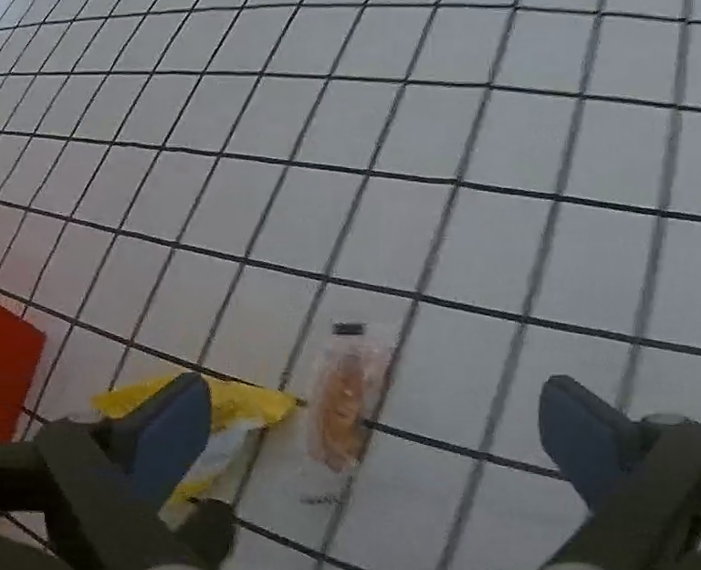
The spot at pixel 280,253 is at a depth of 26 cm.
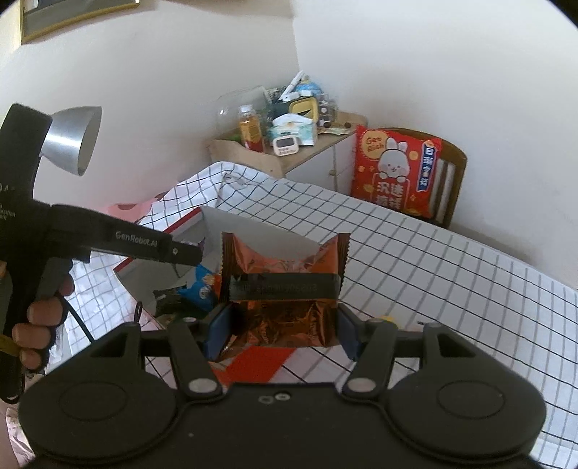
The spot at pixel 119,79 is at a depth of 56 cm.
